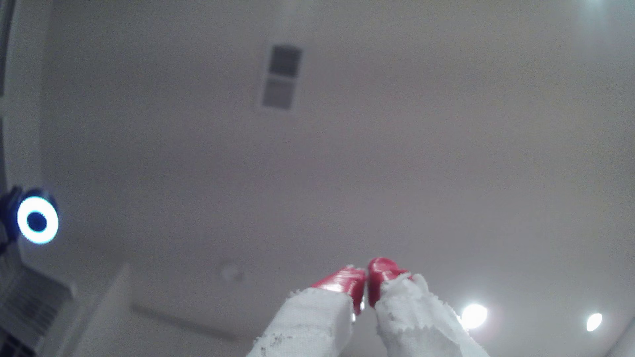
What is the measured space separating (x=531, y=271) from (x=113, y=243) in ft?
8.280

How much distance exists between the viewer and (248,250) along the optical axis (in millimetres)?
2120

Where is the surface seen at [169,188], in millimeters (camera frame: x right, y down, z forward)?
(-869, 7, 2022)

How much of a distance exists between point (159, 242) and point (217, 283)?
422mm

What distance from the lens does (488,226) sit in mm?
1887

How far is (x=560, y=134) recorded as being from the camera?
1.647m

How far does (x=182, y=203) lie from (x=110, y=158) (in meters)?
0.526

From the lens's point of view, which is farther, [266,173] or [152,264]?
[152,264]

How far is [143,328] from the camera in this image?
2.310 m

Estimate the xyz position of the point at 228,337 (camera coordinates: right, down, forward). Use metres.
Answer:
(-0.693, 0.998, 2.462)

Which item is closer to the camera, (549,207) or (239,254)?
(549,207)

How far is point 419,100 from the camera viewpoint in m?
1.689

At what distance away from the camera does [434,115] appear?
1707 millimetres

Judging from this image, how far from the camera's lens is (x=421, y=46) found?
1590 millimetres

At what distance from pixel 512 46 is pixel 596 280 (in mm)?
1511

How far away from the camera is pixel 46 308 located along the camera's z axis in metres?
1.907

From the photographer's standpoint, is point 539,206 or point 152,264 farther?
point 152,264

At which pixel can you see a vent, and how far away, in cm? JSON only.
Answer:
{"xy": [279, 77], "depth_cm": 171.9}
